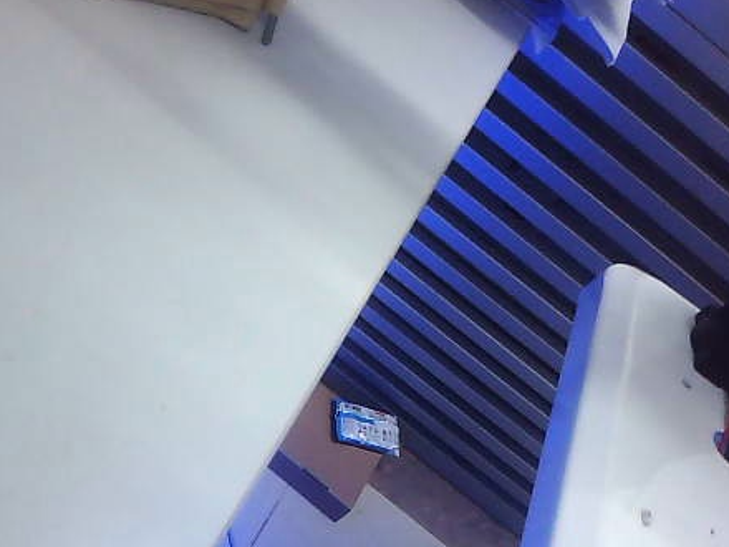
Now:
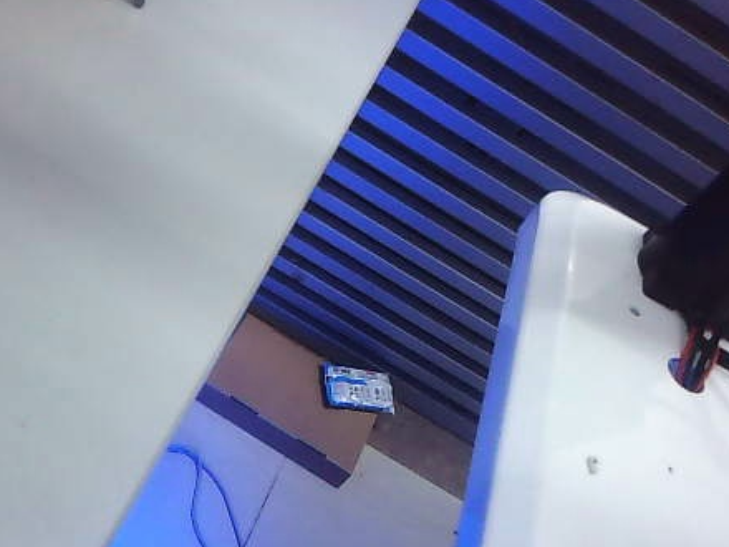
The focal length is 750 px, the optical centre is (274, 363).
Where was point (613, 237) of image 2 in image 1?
[669, 312]
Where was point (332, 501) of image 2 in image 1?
[328, 534]
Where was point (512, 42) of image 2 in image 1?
[565, 117]
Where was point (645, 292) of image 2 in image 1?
[695, 367]
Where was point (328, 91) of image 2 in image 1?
[425, 143]
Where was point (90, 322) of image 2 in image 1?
[219, 322]
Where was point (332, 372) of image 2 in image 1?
[343, 407]
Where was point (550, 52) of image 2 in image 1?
[600, 131]
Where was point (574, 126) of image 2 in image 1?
[612, 204]
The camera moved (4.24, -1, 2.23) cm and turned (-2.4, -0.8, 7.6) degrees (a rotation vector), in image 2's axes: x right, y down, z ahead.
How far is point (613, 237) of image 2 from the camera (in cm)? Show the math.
Same point in image 1: (669, 312)
Lens distortion: small
Without the rotation = (669, 312) rotated by (2.4, 0.8, -7.6) degrees = (672, 227)
Disparity in x = 672 − 613 = 59 px
Pixels from centre = 672 − 274 = 398 px
Depth = (focal length × move right − pixels from centre × move ahead) / disparity = (750 × 4.24 − 398 × 2.23) / 59 = (3180 − 887.54) / 59 = 2292.46 / 59 = 38.9 cm
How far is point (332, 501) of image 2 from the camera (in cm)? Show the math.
Same point in image 1: (328, 534)
Lens distortion: small
Without the rotation = (328, 534) rotated by (2.4, 0.8, -7.6) degrees = (358, 492)
Disparity in x = 358 − 332 = 26 px
Pixels from centre = 358 − 274 = 84 px
Depth = (focal length × move right − pixels from centre × move ahead) / disparity = (750 × 4.24 − 84 × 2.23) / 26 = (3180 − 187.32) / 26 = 2992.68 / 26 = 115.1 cm
